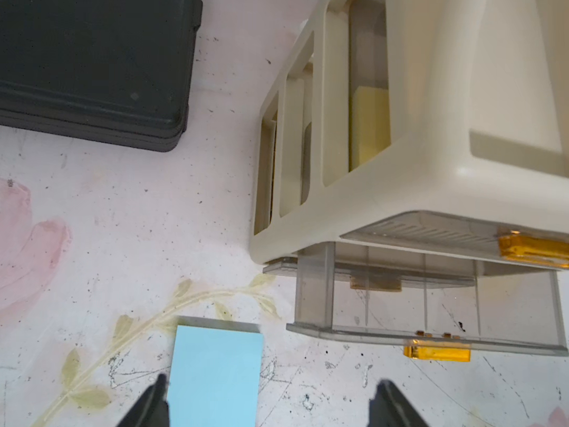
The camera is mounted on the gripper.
**Who's farther from the camera here, the point at x=300, y=363 or the point at x=544, y=165?**
point at x=300, y=363

**How far is the point at x=209, y=96 from where the picture was taken in centimetres?**
36.6

**The point at x=243, y=353 closer than the point at x=100, y=81? (Y/N)**
N.

**camera distance: the point at x=558, y=146 less than the point at x=301, y=173? (Y/N)**
Y.

**Say how far the point at x=300, y=363 is from the point at x=301, y=173. (Unit: centimetres)**
17.7

